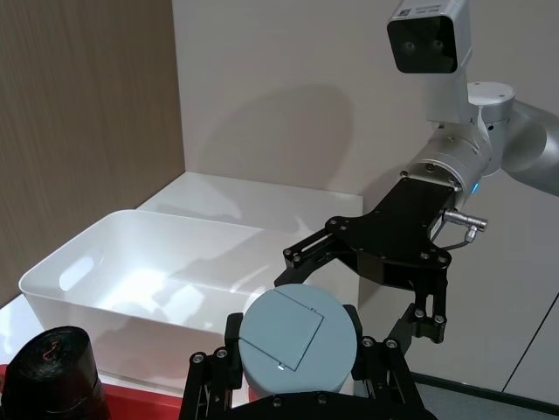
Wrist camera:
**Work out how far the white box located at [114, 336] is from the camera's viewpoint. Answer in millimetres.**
Approximately 354 mm.

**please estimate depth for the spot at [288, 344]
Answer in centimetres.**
Around 14.8 cm.

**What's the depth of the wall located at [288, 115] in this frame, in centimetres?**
Close to 83.6 cm.

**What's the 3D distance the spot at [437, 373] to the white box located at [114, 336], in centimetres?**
Roughly 112.0 cm in a straight line.

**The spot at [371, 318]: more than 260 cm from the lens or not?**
No

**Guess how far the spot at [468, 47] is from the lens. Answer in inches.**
Maybe 8.8 in.

